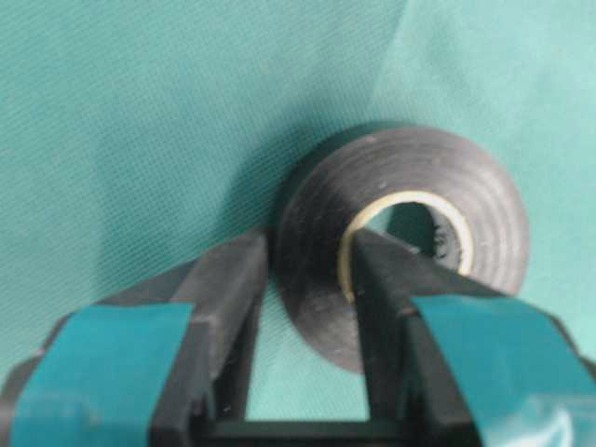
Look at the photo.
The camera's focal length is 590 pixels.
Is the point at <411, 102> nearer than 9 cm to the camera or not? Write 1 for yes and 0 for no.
0

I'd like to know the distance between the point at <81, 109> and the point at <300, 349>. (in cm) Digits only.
9.1

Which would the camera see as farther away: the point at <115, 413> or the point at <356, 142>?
point at <356, 142>

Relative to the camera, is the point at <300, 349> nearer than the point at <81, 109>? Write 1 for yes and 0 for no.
0

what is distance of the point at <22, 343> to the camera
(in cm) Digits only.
16.0

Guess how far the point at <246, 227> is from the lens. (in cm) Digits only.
16.5

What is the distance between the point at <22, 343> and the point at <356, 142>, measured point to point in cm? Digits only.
10.4

